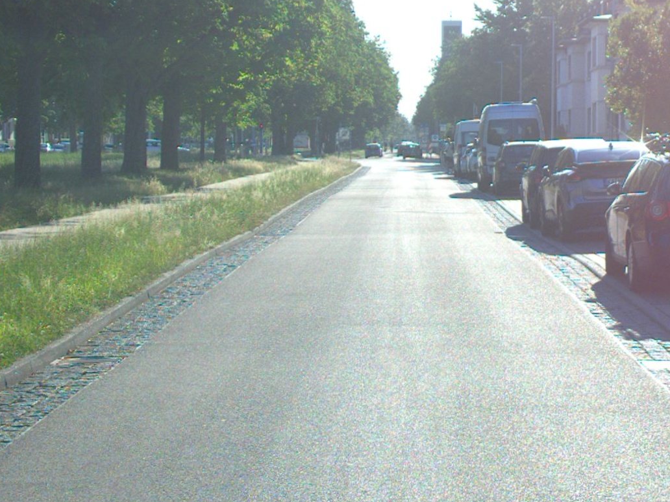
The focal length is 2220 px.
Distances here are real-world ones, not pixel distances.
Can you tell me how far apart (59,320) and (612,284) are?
9.03 m

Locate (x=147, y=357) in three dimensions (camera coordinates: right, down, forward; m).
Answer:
(-1.43, 0.81, 17.03)

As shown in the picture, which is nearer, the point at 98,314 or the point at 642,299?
the point at 98,314

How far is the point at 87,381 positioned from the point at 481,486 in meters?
5.82

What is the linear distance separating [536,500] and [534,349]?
300 inches

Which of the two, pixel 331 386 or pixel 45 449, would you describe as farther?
pixel 331 386

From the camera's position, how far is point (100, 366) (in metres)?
16.6

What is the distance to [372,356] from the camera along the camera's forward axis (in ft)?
54.7

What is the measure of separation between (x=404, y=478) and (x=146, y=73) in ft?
200

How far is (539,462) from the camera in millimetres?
11064

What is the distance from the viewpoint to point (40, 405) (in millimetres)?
14016

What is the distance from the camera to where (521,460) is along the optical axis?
36.6ft

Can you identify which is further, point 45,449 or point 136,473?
point 45,449

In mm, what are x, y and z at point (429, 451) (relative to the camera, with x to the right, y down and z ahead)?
(486, 1024, 11475)

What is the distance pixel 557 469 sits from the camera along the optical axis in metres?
10.8

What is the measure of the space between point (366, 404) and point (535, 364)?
293cm

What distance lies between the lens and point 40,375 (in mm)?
15310

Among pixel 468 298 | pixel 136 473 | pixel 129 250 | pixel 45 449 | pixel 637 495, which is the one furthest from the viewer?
pixel 129 250

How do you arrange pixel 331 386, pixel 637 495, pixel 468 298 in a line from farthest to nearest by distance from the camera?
1. pixel 468 298
2. pixel 331 386
3. pixel 637 495

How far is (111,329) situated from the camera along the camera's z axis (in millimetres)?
18913

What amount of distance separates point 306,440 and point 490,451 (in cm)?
102

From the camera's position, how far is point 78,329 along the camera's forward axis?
18.0 metres

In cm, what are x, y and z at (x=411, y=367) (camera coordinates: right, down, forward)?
(55, 83, 1592)
